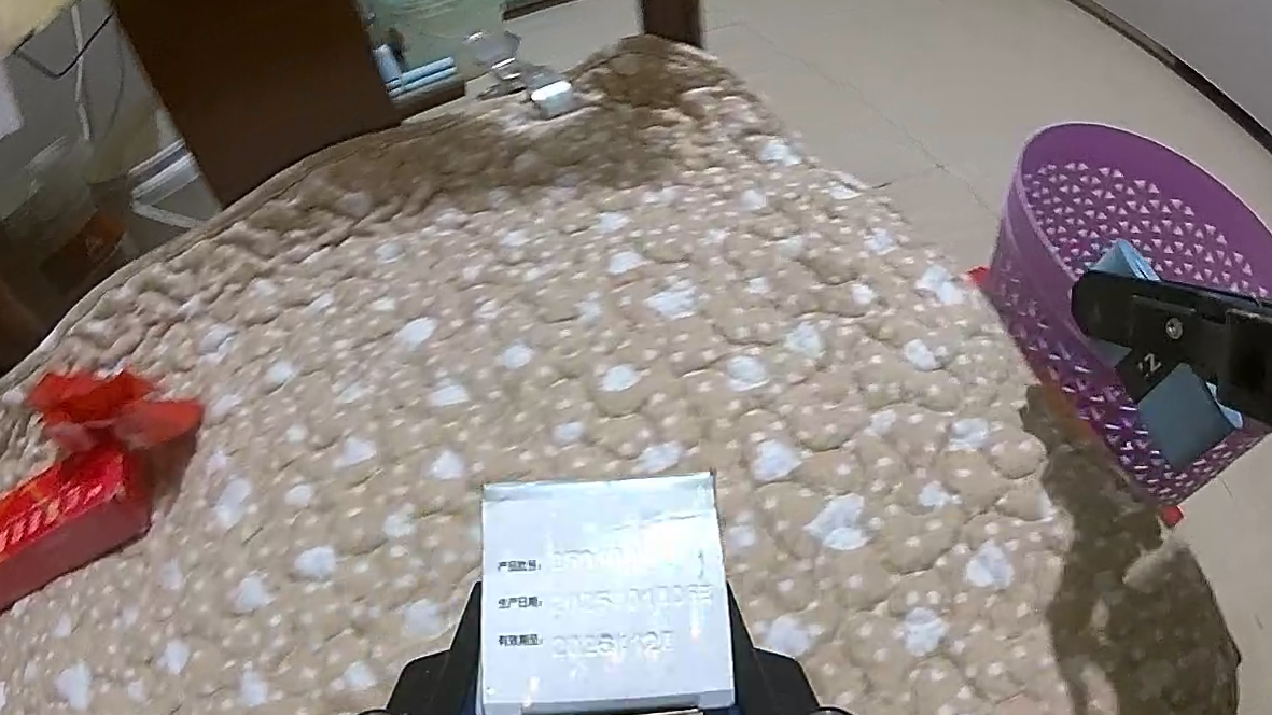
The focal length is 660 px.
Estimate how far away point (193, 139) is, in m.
0.223
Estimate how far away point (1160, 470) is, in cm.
23.7
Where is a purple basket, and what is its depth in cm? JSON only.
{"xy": [1087, 187], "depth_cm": 31.9}
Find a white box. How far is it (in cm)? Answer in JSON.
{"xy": [607, 615], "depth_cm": 8.4}
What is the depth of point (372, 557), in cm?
18.8
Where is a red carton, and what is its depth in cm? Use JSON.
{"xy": [81, 508], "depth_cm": 18.6}
